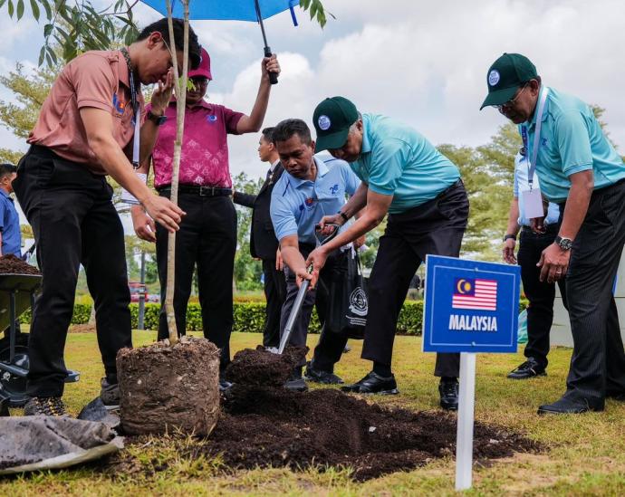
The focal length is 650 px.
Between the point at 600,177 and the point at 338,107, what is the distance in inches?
61.3

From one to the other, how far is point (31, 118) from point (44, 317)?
52.6 feet

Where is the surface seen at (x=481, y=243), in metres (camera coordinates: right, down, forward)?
(8.41, -0.23, 32.50)

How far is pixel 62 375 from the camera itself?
3207 mm

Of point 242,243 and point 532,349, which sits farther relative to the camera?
point 242,243

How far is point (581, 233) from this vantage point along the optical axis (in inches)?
150

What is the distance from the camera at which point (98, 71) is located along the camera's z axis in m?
3.11

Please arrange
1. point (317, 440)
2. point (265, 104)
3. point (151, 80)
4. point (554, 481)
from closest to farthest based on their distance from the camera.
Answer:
point (554, 481) → point (317, 440) → point (151, 80) → point (265, 104)

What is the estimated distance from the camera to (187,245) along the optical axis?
418 cm

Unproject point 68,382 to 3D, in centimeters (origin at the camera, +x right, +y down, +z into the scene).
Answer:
(-186, 102, 497)

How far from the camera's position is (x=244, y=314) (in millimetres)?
14883

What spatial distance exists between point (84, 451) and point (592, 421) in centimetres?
247

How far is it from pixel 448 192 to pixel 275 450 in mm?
2257

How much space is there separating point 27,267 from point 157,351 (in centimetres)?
236

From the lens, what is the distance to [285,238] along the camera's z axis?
15.0ft

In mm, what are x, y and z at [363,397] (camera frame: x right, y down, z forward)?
(322, 942, 4113)

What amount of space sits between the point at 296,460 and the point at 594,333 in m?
2.06

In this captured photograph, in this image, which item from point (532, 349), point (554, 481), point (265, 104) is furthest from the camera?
point (532, 349)

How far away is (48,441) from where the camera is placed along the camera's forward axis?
8.06 ft

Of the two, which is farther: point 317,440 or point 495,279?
point 317,440

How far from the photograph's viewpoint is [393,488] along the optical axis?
2.20 m

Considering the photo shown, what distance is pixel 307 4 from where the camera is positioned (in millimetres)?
3383

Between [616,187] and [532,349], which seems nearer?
[616,187]
